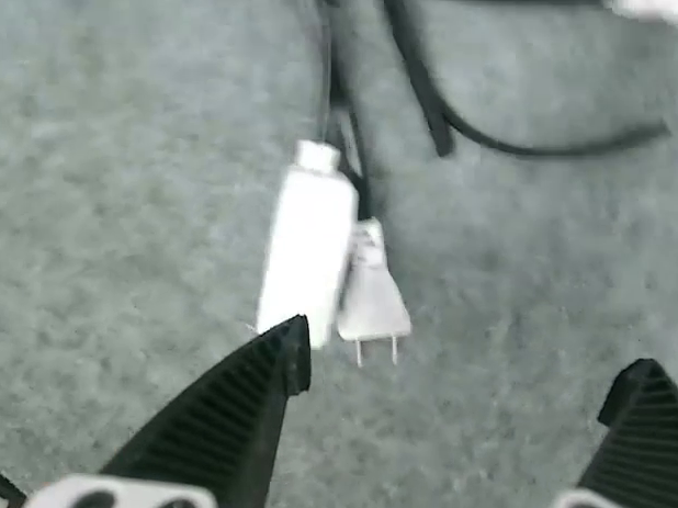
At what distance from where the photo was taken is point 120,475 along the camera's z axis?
77 millimetres

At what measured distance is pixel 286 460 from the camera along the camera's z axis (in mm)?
193

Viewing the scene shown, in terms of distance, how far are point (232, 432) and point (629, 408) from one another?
7.5cm

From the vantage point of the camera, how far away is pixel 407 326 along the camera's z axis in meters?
0.16

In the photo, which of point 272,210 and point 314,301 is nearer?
point 314,301

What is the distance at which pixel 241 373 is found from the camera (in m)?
0.10

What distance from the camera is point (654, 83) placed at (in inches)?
6.29

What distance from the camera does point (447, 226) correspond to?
0.17 m

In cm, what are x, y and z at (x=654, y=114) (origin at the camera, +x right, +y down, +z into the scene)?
(10.5, -4.7, 16.3)

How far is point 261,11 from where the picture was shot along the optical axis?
143mm

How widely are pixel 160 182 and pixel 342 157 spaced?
0.188 ft

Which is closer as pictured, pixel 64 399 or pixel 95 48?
pixel 95 48

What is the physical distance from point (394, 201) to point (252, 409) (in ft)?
0.29

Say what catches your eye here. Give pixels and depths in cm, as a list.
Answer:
- white outlet block (308, 246): 13.5 cm
- loose plug (373, 304): 15.8 cm

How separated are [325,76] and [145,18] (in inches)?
2.07

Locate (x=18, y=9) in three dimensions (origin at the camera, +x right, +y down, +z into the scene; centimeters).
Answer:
(-8.9, -6.8, 13.8)

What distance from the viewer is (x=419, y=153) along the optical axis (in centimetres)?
16.0

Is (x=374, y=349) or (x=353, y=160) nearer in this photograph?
(x=353, y=160)
